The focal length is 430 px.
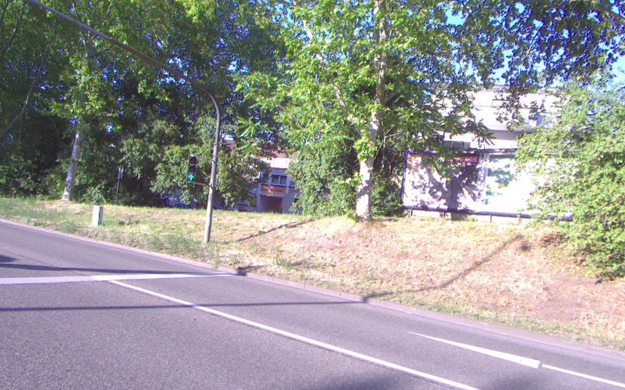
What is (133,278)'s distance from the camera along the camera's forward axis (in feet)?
28.9

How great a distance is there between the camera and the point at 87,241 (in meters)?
15.7

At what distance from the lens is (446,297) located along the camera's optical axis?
991 cm

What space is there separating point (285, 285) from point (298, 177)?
14070 millimetres

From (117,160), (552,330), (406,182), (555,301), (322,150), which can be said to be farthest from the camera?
(117,160)

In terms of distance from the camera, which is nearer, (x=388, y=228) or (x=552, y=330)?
(x=552, y=330)

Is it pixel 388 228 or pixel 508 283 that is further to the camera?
pixel 388 228

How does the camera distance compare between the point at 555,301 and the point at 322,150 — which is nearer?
the point at 555,301

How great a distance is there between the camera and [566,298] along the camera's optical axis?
9.91 m

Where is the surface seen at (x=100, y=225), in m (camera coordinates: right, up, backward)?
(-8.78, -1.24, -18.28)

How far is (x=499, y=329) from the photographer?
25.0ft

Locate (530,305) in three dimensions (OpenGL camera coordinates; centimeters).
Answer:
(513, -250, -965)

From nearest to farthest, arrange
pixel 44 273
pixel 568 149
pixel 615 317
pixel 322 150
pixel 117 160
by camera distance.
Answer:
pixel 44 273 → pixel 615 317 → pixel 568 149 → pixel 322 150 → pixel 117 160

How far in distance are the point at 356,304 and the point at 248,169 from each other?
865 inches

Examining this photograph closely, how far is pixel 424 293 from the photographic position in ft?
33.4

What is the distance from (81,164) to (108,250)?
840 inches

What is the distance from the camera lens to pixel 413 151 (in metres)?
20.7

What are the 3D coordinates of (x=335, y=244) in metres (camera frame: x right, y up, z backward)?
(0.80, -1.61, -14.48)

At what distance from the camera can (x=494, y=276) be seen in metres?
11.4

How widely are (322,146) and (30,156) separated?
36.4 m

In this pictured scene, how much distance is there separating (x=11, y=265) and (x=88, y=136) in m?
25.8

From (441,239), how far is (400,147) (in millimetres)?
8652

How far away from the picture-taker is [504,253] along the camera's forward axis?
12.6 metres
